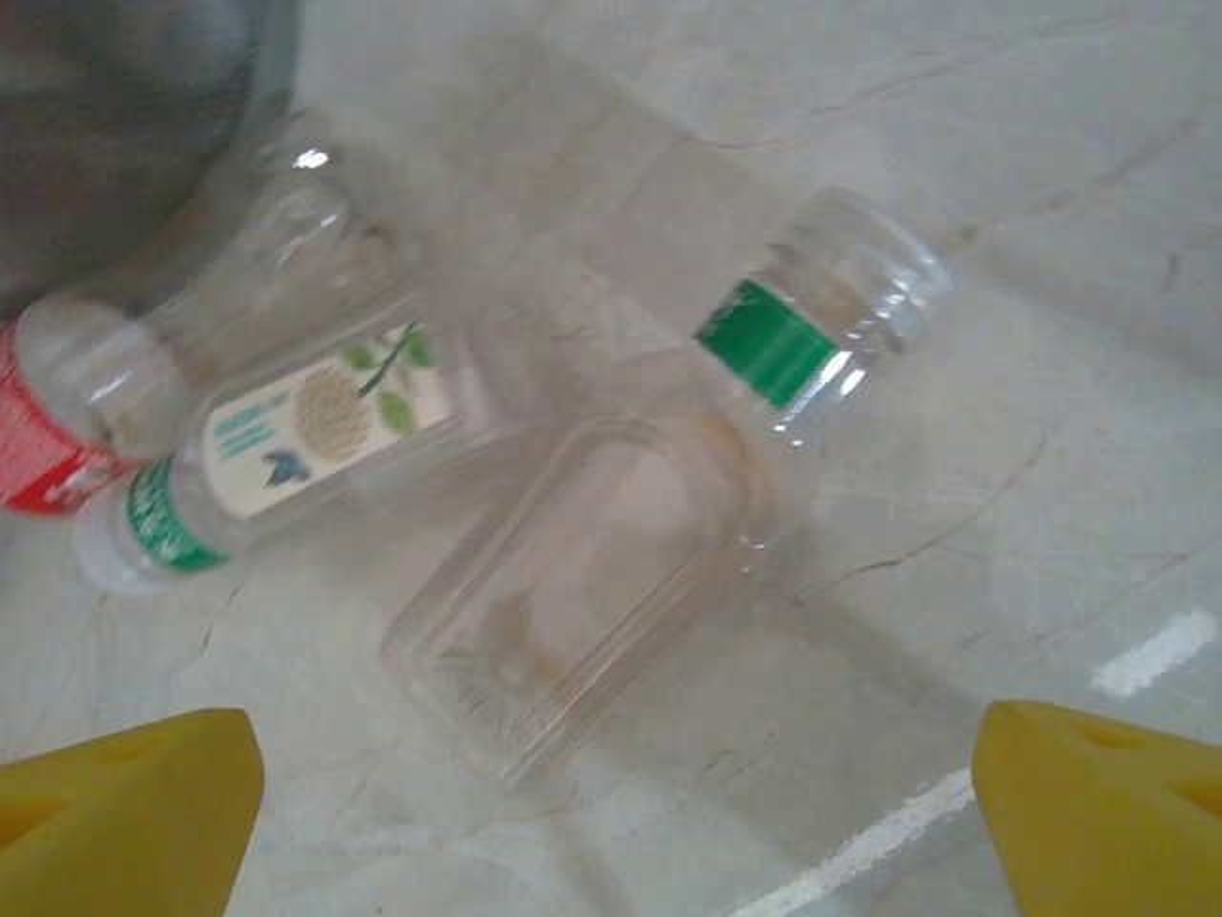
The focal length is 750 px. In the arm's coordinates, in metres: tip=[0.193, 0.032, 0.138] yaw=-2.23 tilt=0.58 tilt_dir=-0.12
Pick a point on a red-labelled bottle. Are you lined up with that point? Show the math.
Red-labelled bottle: at (35, 449)
Spot straight below the gripper: (755, 594)
Gap right in the picture ≈ -0.215 m
Gap up in the picture ≈ 0.046 m
Picture right, in the arm's axes = (cos(yaw), sin(yaw)) = (cos(-2.23), sin(-2.23)) = (-0.612, -0.790)
Picture up, in the arm's axes = (-sin(yaw), cos(yaw)) = (0.790, -0.612)
Move = gap right × picture right + gap up × picture up = -0.215 × (-0.612, -0.790) + 0.046 × (0.790, -0.612) = (0.168, 0.142) m
Target = tip + move = (0.193, 0.032) + (0.168, 0.142) = (0.361, 0.174) m
Length of the move = √(0.168² + 0.142²) = 0.220 m
Lined up (within 0.02 m)? 0.220 ≥ 0.02, so no
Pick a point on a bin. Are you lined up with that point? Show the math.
Bin: at (115, 115)
Spot straight below the gripper: (755, 594)
Gap right in the picture ≈ -0.174 m
Gap up in the picture ≈ 0.142 m
Picture right, in the arm's axes = (cos(yaw), sin(yaw)) = (cos(-2.23), sin(-2.23)) = (-0.612, -0.790)
Picture up, in the arm's axes = (-sin(yaw), cos(yaw)) = (0.790, -0.612)
Move = gap right × picture right + gap up × picture up = -0.174 × (-0.612, -0.790) + 0.142 × (0.790, -0.612) = (0.219, 0.051) m
Target = tip + move = (0.193, 0.032) + (0.219, 0.051) = (0.412, 0.083) m
Length of the move = √(0.219² + 0.051²) = 0.225 m
Lined up (within 0.02 m)? 0.225 ≥ 0.02, so no
